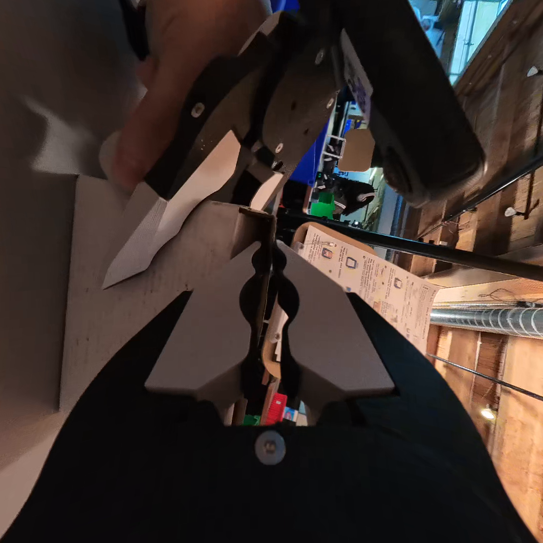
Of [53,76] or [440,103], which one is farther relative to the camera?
[53,76]

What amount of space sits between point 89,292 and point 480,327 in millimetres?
3664

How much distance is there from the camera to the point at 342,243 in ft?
1.997

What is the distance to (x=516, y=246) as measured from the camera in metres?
3.608

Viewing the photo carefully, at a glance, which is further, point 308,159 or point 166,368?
point 308,159

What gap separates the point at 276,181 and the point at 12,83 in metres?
0.134

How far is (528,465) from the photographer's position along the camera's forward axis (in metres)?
2.644

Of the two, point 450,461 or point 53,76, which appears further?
point 53,76

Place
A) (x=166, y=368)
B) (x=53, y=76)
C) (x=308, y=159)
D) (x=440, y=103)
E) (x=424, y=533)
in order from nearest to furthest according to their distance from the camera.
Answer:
(x=424, y=533) < (x=166, y=368) < (x=440, y=103) < (x=53, y=76) < (x=308, y=159)

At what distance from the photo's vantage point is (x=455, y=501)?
0.044 m

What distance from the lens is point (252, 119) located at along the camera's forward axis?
11.3 centimetres

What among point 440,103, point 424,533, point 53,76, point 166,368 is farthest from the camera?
point 53,76

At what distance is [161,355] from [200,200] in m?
0.080

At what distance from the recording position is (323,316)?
3.34 inches

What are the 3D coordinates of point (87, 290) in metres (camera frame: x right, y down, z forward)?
(-0.108, 0.011, 0.152)

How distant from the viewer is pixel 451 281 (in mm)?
3947

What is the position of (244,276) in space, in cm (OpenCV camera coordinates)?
(-1.1, 0.1, 10.2)

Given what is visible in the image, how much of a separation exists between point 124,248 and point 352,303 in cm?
10.4

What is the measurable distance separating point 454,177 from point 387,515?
10.6cm

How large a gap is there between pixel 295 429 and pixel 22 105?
0.170 metres

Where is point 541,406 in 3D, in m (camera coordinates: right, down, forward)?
(2.711, 1.340, 2.683)

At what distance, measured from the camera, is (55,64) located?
0.123m

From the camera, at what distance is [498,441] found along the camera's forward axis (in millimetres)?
2758
